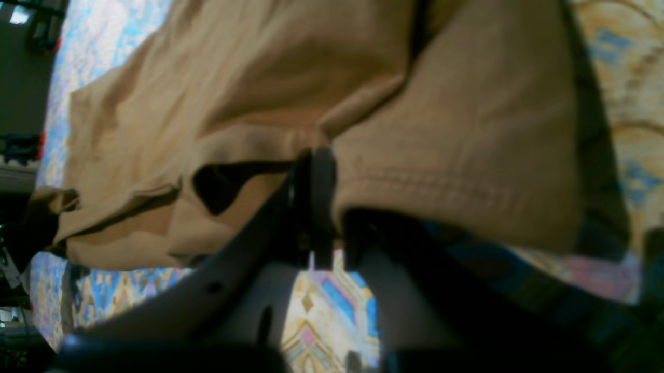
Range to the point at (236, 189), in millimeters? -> The camera is 158 mm from the point at (236, 189).
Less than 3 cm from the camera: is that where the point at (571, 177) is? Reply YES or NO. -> NO.
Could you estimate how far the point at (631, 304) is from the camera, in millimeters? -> Approximately 77 mm.
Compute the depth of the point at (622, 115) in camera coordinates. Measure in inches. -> Its depth is about 3.3 in.
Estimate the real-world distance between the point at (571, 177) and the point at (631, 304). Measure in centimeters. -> About 3.8 cm.
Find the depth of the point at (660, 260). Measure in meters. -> Roughly 0.075 m from the viewpoint.
